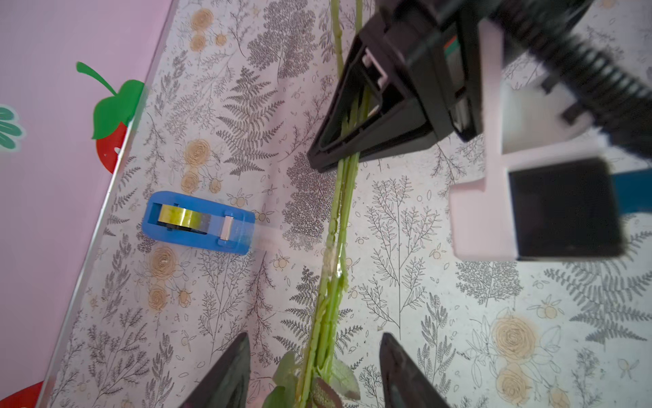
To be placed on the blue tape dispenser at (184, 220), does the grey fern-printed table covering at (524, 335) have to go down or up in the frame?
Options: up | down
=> up
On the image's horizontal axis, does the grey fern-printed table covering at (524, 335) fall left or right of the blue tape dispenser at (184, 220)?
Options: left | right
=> right
